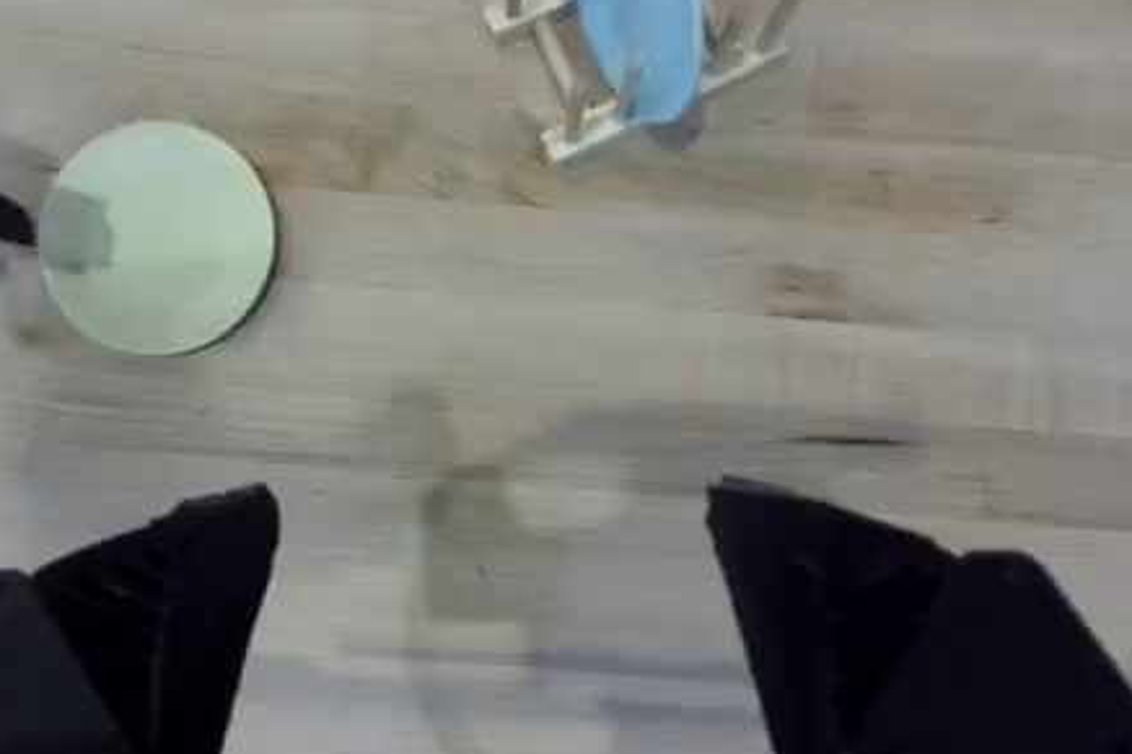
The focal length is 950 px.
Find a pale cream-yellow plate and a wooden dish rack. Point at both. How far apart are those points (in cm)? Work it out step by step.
Pale cream-yellow plate: at (159, 237), depth ≈ 46.7 cm
Wooden dish rack: at (576, 138), depth ≈ 45.2 cm
Gap across the image ≈ 20.9 cm
Depth gap = 46.7 − 45.2 = 1.5 cm
Total distance = √(gap across the image² + depth gap²) = √(20.9² + 1.5²) = 21.0 cm
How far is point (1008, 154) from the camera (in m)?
0.47
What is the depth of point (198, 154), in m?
0.47
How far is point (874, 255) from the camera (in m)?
0.47
